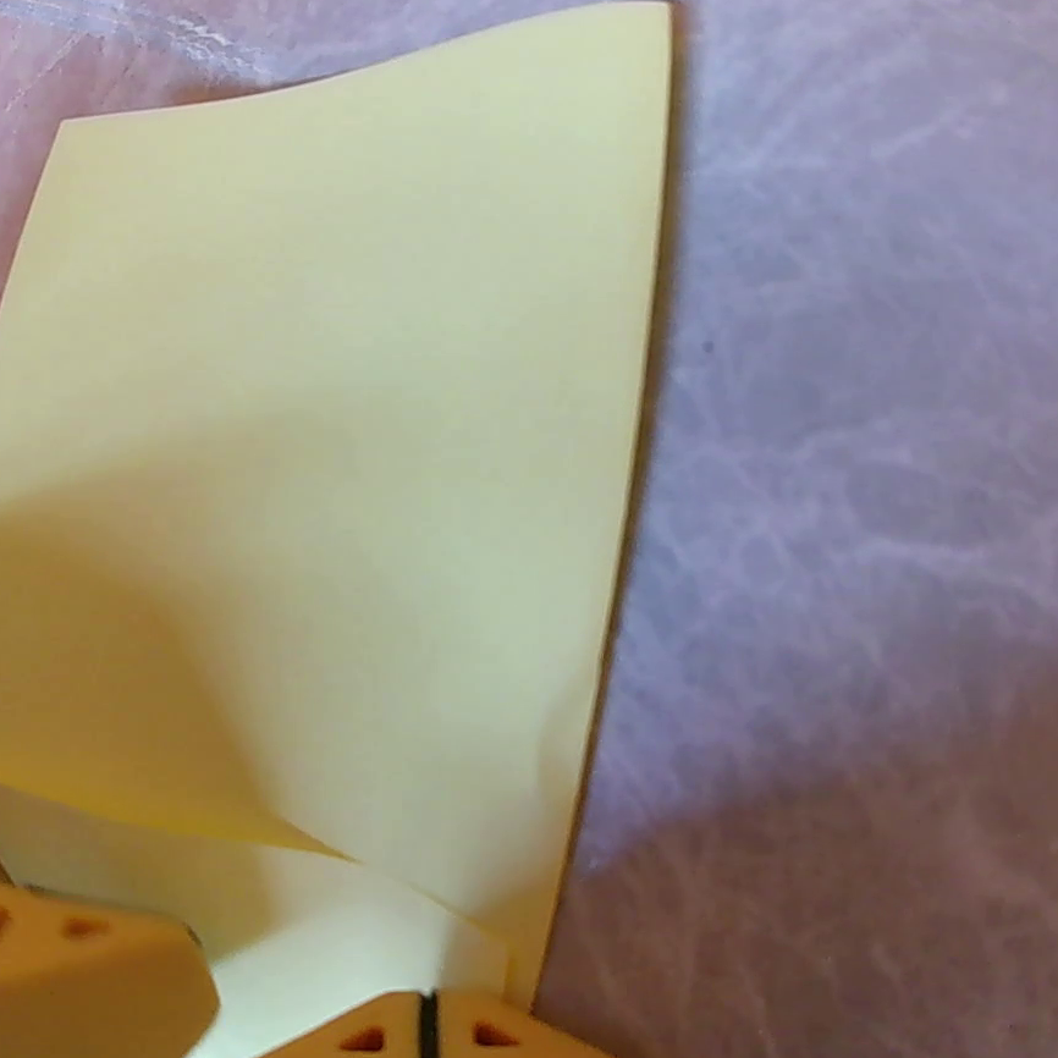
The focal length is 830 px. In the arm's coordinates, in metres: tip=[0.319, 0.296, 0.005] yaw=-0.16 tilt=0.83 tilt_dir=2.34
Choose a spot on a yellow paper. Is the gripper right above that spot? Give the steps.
Yellow paper: at (290, 517)
Going straight down, the gripper lands at: (449, 991)
Gap right in the picture ≈ -0.015 m
Gap up in the picture ≈ 0.057 m
Picture right, in the arm's axes = (cos(yaw), sin(yaw)) = (cos(-0.16), sin(-0.16)) = (0.987, -0.159)
Picture up, in the arm's axes = (-sin(yaw), cos(yaw)) = (0.159, 0.987)
Move = gap right × picture right + gap up × picture up = -0.015 × (0.987, -0.159) + 0.057 × (0.159, 0.987) = (-0.006, 0.059) m
Target = tip + move = (0.319, 0.296) + (-0.006, 0.059) = (0.313, 0.355) m
Length of the move = √((-0.006)² + 0.059²) = 0.059 m
Lined up (within 0.02 m)? 0.059 ≥ 0.02, so no
